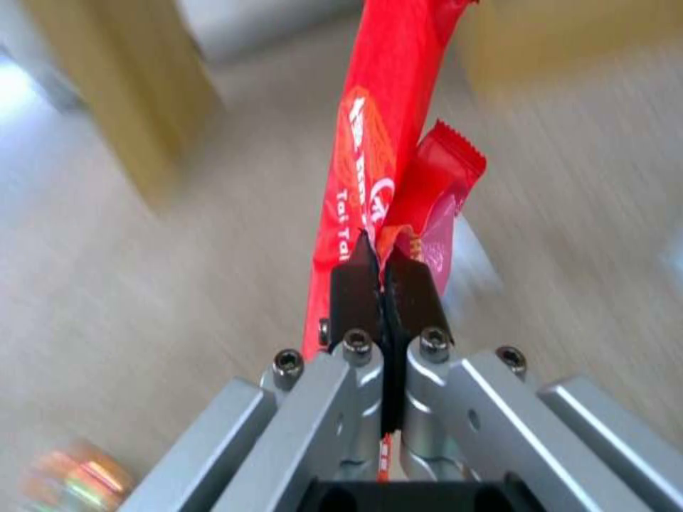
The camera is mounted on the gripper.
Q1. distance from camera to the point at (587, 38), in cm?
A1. 51 centimetres

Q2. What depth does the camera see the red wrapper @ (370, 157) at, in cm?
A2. 14 centimetres

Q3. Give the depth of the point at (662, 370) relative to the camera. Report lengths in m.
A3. 0.26 metres

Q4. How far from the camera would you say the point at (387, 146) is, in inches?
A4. 6 inches

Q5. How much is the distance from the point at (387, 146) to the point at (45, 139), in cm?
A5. 125 centimetres

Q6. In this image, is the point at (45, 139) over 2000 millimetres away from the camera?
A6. no

